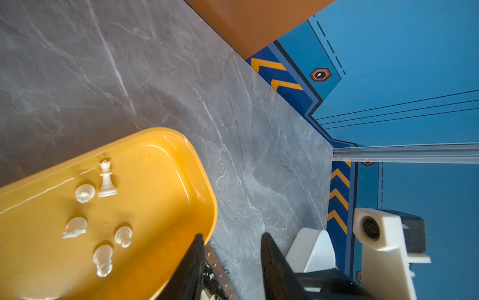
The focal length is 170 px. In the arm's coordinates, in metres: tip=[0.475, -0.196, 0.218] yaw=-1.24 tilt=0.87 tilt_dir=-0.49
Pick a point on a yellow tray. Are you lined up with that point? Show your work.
Yellow tray: at (160, 182)
Where the gripper would land if lowered straight down: (142, 194)
Offset right in the image ≈ 0.024 m
Offset up in the image ≈ 0.015 m
Image right, in the arm's axes = (cos(yaw), sin(yaw)) = (cos(-1.24), sin(-1.24)) = (0.325, -0.946)
Image up, in the arm's axes = (-sin(yaw), cos(yaw)) = (0.946, 0.325)
Move = offset right × image right + offset up × image up = 0.024 × (0.325, -0.946) + 0.015 × (0.946, 0.325) = (0.022, -0.018) m
Target = tip + move = (0.475, -0.196) + (0.022, -0.018) = (0.497, -0.214) m
Distance to move = √(0.022² + (-0.018)²) = 0.028 m
Lined up (within 0.02 m)? 0.028 ≥ 0.02, so no
